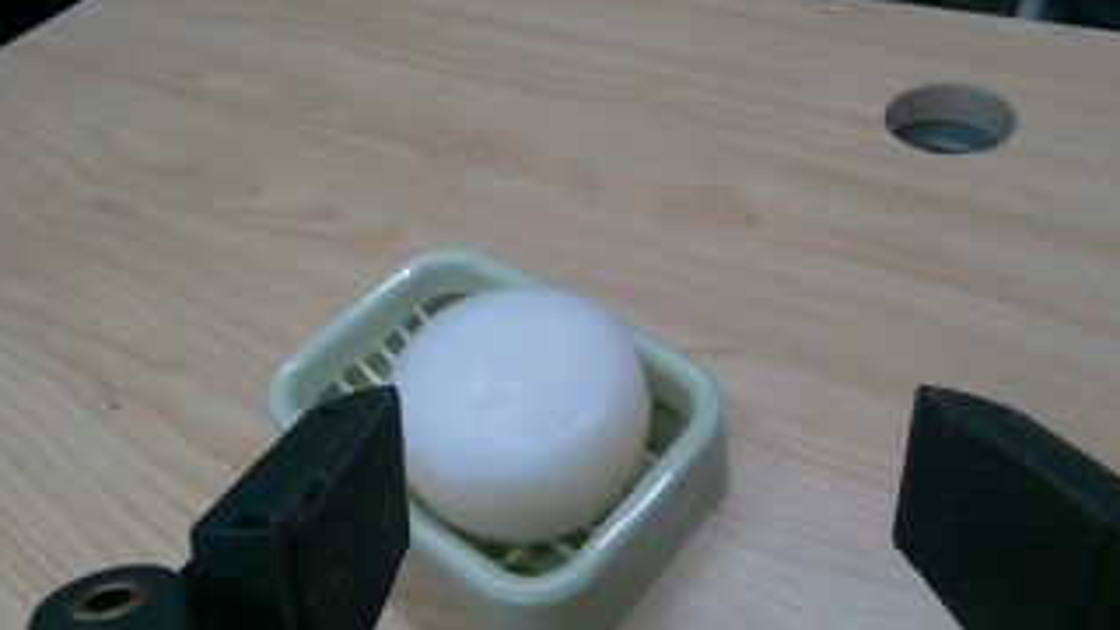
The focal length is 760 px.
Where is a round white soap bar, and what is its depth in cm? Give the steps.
Position in the image: (516, 376)
Opposite edges: (506, 287), (543, 536)
Span in pixels = √((543 − 506)² + (536 − 287)²) = 252 px
Physical span ≈ 6.6 cm
Depth = focal length × physical span ÷ span in pixels = 760 × 6.6 ÷ 252 = 19.9 cm
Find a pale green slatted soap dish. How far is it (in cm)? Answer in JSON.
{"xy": [551, 593], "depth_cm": 17.3}
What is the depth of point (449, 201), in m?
0.322
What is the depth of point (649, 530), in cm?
18.7
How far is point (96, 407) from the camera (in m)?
0.277
